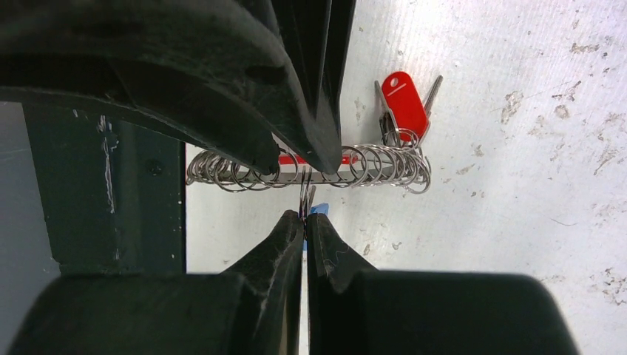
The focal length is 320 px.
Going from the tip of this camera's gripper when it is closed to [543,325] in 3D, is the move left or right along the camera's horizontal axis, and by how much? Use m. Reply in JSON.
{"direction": "right", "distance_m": 0.026}

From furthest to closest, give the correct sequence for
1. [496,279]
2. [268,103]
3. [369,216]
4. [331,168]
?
[369,216], [331,168], [268,103], [496,279]

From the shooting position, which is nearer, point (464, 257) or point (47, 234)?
point (464, 257)

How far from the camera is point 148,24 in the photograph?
40 mm

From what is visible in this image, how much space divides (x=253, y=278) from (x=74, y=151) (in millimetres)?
271

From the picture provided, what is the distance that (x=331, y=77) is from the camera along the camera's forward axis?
12.0 cm

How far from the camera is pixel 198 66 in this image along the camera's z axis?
57 millimetres

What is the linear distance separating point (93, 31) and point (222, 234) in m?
0.255

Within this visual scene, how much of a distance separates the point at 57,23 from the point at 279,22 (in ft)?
0.202

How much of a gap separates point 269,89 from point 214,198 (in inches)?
8.25

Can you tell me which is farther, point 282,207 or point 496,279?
point 282,207

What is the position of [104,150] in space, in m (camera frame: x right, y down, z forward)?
(-0.170, -0.022, 0.261)

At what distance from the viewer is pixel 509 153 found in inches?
8.75

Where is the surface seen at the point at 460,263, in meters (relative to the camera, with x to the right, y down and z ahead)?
(0.121, 0.070, 0.258)

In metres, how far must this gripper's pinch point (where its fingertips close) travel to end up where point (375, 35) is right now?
0.132

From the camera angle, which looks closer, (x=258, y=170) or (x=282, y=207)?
(x=258, y=170)

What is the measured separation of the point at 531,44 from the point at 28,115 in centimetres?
37.3

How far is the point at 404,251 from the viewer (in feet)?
0.856

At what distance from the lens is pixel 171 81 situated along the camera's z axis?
88mm

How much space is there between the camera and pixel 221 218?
27.3 cm

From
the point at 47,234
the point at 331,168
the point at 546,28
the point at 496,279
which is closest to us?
the point at 496,279

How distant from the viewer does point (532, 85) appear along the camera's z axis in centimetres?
20.5

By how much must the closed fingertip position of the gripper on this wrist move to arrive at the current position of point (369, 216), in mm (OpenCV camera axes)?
(49, 13, 104)

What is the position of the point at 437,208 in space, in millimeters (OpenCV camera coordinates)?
(96, 24, 244)

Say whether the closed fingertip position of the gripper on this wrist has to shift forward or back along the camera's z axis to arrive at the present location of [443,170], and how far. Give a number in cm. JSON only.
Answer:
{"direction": "forward", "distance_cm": 8.3}

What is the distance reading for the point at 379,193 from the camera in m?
0.246

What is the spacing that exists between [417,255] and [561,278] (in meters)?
0.114
